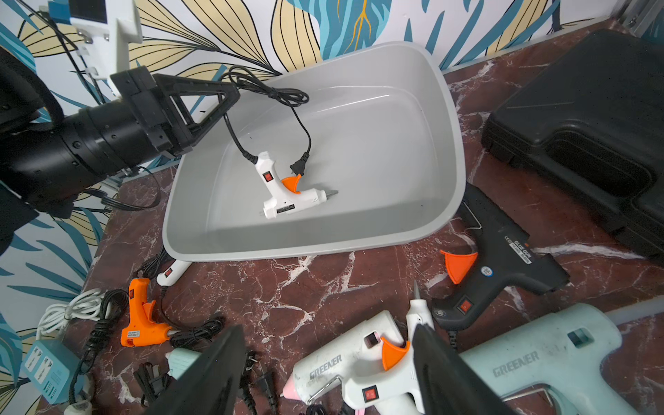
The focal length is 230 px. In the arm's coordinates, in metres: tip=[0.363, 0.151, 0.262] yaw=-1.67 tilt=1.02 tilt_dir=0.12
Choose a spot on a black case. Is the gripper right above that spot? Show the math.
Black case: at (579, 127)
Where the gripper would land: (386, 344)
Error right in the image ~ 0.243 m
Error up in the image ~ 0.202 m
Image right, in the arm's axes = (cos(yaw), sin(yaw)) = (cos(-1.67), sin(-1.67)) = (-0.099, -0.995)
Image up, in the arm's axes = (-sin(yaw), cos(yaw)) = (0.995, -0.099)
Move = error right * image right + error up * image up = 0.243 * (-0.099, -0.995) + 0.202 * (0.995, -0.099) = (0.177, -0.262) m
Target = tip + move = (0.363, 0.151) + (0.177, -0.262) = (0.540, -0.111) m
Length of the move = sqrt(0.177**2 + (-0.262)**2) = 0.316 m
Lined up (within 0.02 m)? 0.316 >= 0.02, so no
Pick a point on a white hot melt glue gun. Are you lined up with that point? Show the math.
White hot melt glue gun: at (289, 201)
Where the gripper would land: (386, 344)
Error right in the image ~ -0.119 m
Error up in the image ~ 0.175 m
Image right, in the arm's axes = (cos(yaw), sin(yaw)) = (cos(-1.67), sin(-1.67)) = (-0.099, -0.995)
Image up, in the arm's axes = (-sin(yaw), cos(yaw)) = (0.995, -0.099)
Move = error right * image right + error up * image up = -0.119 * (-0.099, -0.995) + 0.175 * (0.995, -0.099) = (0.186, 0.101) m
Target = tip + move = (0.363, 0.151) + (0.186, 0.101) = (0.549, 0.252) m
Length of the move = sqrt(0.186**2 + 0.101**2) = 0.212 m
Lined up (within 0.02 m)? 0.212 >= 0.02, so no
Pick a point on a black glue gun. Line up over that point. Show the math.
Black glue gun: at (506, 264)
Where the gripper would land: (386, 344)
Error right in the image ~ 0.140 m
Error up in the image ~ 0.074 m
Image right, in the arm's axes = (cos(yaw), sin(yaw)) = (cos(-1.67), sin(-1.67)) = (-0.099, -0.995)
Image up, in the arm's axes = (-sin(yaw), cos(yaw)) = (0.995, -0.099)
Move = error right * image right + error up * image up = 0.140 * (-0.099, -0.995) + 0.074 * (0.995, -0.099) = (0.060, -0.147) m
Target = tip + move = (0.363, 0.151) + (0.060, -0.147) = (0.423, 0.004) m
Length of the move = sqrt(0.060**2 + (-0.147)**2) = 0.159 m
Lined up before the move (within 0.02 m)? 0.159 >= 0.02, so no
